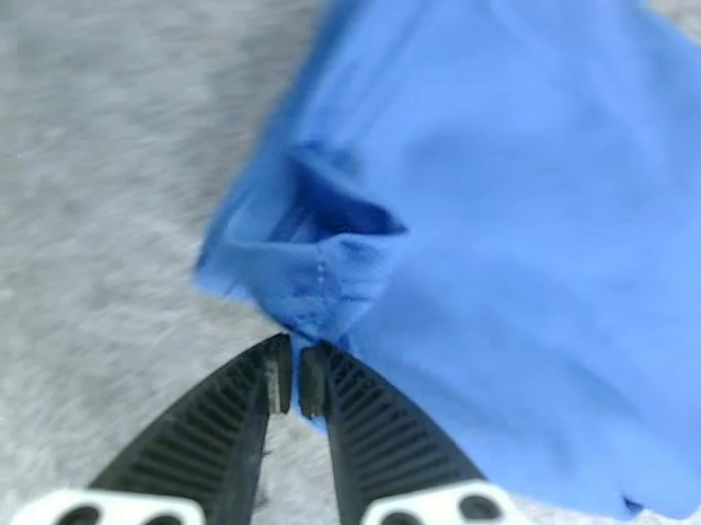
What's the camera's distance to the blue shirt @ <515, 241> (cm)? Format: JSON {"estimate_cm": 15.2}
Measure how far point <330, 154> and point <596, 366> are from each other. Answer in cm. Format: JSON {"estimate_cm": 10.9}
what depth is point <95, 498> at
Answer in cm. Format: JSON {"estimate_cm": 7.2}
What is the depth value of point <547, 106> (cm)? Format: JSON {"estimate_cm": 14.4}
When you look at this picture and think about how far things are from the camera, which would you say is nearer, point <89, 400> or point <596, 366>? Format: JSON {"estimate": "point <596, 366>"}
